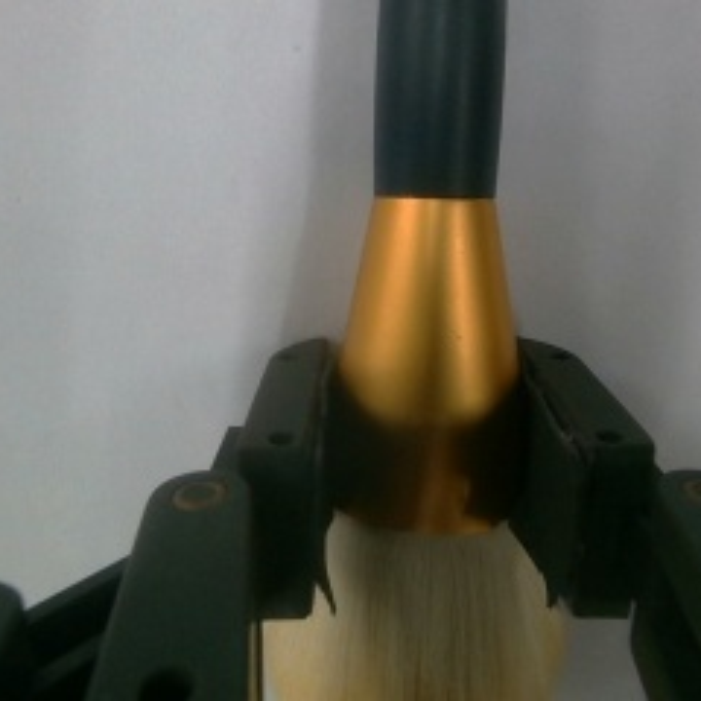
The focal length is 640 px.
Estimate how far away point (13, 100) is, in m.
0.093
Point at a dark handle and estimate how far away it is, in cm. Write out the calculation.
Position in the image: (442, 89)
Edges: (375, 99), (500, 99)
Apparent size = 500 - 375 = 125 px
True size ≈ 1.5 cm
Depth = focal length × true size / apparent size = 640 × 1.5 / 125 = 7.7 cm
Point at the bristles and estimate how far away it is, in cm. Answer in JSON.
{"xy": [419, 620], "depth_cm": 8.0}
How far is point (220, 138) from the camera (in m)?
0.096
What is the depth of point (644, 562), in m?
0.069
